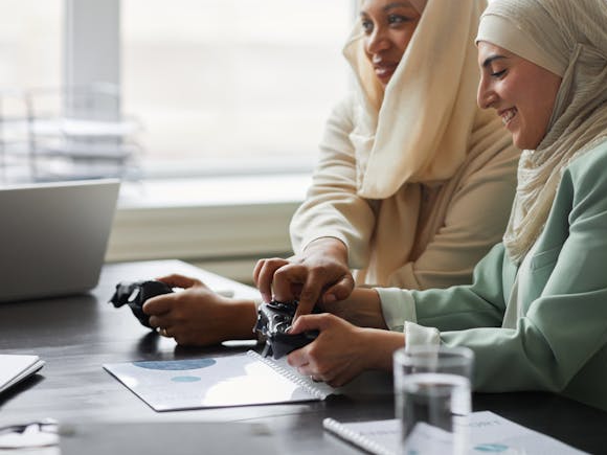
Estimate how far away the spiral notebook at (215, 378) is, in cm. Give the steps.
Opposite edges: (104, 366), (326, 396)
Physical size ≈ 30.2 cm
Size in the image = √((326 − 104)² + (396 − 366)²) = 224 px
Focal length ≈ 1810 px
Distance = focal length × physical size / size in the image = 1810 × 30.2 / 224 = 244.0 cm
